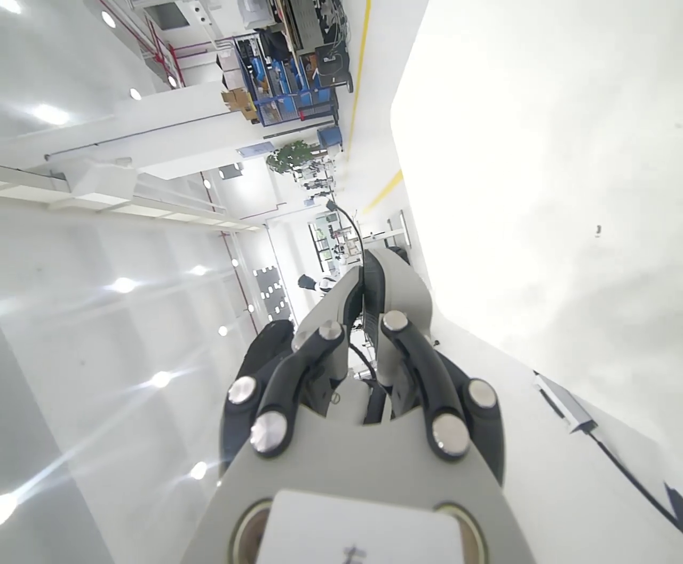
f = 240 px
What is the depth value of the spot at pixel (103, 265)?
Looks like 4.71 meters.
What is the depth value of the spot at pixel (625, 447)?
Looks like 0.96 meters.
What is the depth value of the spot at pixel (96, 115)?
Looks like 4.41 meters.
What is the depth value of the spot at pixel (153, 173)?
Looks like 5.12 meters.
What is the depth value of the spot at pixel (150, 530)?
Looks like 3.76 meters.
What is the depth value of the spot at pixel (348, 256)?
Looks like 3.20 meters.
